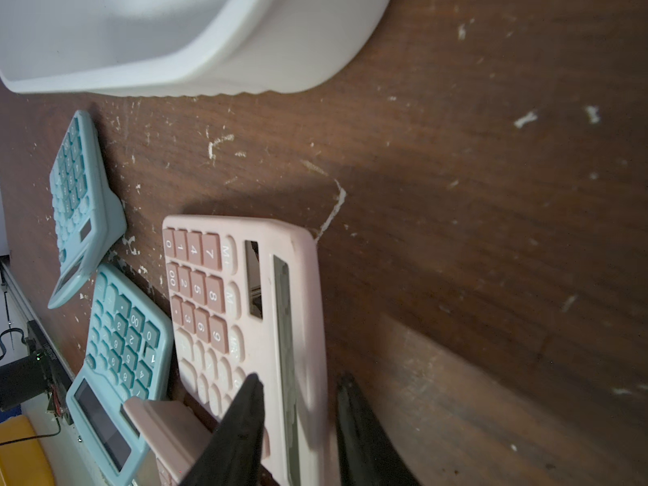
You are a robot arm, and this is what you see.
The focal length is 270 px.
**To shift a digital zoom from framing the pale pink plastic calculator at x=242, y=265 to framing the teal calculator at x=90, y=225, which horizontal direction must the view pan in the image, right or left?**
left

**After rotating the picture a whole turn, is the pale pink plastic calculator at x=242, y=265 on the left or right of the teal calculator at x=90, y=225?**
right

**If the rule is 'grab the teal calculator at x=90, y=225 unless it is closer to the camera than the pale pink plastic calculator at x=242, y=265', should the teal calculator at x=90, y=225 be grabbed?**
yes

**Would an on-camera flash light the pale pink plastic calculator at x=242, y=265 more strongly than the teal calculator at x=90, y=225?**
yes

